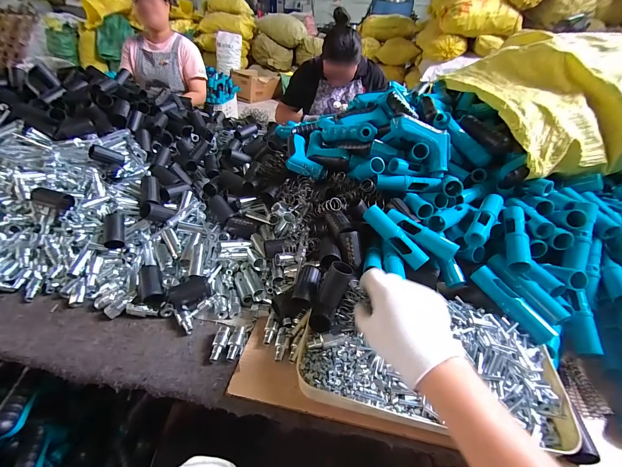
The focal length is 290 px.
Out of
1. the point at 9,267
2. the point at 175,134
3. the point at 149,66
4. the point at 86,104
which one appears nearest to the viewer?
the point at 9,267

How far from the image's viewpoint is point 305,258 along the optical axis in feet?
1.63

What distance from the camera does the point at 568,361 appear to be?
421mm

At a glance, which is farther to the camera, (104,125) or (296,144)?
(104,125)

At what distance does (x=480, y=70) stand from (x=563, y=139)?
0.28m

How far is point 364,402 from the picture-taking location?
33.9 centimetres

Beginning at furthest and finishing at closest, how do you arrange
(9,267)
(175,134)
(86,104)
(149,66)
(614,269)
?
(149,66) → (175,134) → (86,104) → (9,267) → (614,269)

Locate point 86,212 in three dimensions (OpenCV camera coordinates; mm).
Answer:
(-440, -42, 560)

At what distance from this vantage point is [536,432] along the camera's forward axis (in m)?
0.33

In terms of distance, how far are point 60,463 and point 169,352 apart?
0.38 m

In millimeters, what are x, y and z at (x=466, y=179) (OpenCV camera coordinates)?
(315, -110, 579)

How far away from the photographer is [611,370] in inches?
16.08

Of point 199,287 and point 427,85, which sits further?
point 427,85

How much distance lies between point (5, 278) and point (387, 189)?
2.297 ft

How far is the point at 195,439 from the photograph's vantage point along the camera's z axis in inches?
22.71

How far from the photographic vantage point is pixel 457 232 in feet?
1.54

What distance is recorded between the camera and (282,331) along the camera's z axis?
0.44m

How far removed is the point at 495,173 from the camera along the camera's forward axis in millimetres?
570

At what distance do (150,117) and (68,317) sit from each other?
54.5 cm

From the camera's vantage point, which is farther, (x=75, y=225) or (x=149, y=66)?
(x=149, y=66)

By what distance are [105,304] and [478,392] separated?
1.748ft

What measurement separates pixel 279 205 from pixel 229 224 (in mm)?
113

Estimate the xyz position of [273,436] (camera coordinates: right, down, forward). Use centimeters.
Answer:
(-8.7, 46.9, 65.9)
